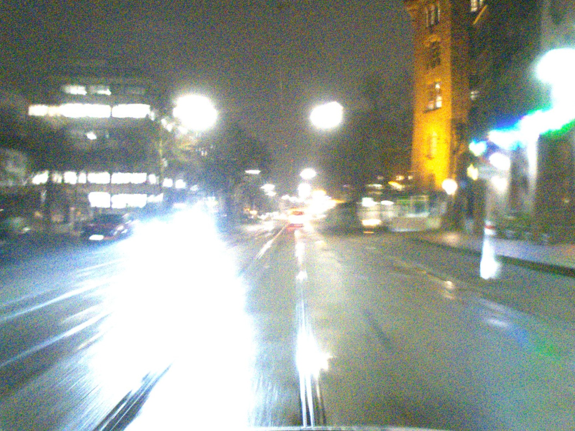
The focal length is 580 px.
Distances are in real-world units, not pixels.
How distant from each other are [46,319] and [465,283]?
9.20 meters

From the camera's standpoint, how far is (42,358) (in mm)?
6502

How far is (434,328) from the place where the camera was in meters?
7.85

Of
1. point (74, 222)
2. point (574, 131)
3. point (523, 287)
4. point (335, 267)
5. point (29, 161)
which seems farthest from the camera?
point (29, 161)

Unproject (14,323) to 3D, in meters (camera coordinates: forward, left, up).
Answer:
(8.53, 3.91, -1.48)

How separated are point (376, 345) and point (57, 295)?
22.6 ft

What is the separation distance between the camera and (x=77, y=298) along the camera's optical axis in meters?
10.7

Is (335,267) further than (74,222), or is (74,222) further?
(74,222)

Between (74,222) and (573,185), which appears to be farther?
(74,222)

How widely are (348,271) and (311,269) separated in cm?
136

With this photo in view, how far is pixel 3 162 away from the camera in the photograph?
4960 centimetres

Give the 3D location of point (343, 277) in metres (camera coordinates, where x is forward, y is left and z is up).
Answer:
(14.19, -1.37, -1.46)

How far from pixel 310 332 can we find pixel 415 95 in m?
46.6

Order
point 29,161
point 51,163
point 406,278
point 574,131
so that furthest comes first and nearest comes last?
point 29,161 → point 51,163 → point 574,131 → point 406,278

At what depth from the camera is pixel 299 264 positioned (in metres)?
17.1

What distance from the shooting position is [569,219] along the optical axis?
71.2 feet

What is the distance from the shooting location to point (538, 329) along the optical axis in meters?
7.99

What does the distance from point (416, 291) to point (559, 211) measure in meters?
13.4

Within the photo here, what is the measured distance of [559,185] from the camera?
74.8 ft

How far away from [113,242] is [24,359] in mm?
21492

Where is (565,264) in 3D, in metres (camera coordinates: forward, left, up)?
(14.10, -6.89, -1.16)

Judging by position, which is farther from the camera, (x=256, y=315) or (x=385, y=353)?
(x=256, y=315)

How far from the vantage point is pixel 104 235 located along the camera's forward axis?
88.5 feet
